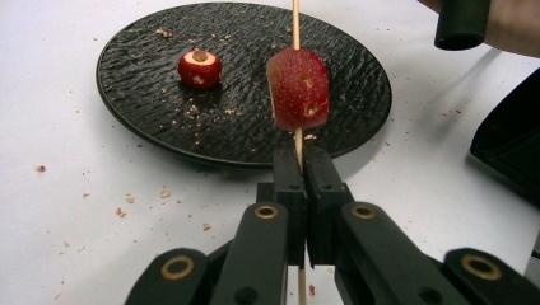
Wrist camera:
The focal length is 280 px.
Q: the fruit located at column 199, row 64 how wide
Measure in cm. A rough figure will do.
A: 3 centimetres
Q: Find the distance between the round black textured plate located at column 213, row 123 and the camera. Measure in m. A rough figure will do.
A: 0.17 metres
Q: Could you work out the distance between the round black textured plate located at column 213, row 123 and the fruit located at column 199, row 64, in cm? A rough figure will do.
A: 5 centimetres
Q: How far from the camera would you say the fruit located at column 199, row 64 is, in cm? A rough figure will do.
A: 19 centimetres
